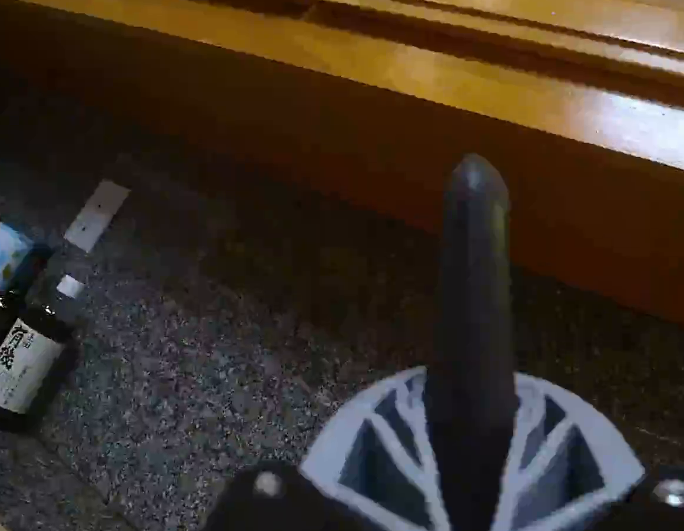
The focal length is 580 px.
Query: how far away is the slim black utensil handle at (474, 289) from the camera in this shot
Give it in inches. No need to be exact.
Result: 4 inches.
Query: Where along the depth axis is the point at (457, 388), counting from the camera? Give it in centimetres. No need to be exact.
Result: 10 centimetres.
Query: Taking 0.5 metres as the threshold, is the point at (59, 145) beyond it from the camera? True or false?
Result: True.
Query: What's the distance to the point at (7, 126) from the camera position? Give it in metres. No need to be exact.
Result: 1.12 metres.
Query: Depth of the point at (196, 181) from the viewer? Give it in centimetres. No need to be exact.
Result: 87 centimetres.
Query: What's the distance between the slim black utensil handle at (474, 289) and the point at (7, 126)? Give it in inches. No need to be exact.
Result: 49 inches.
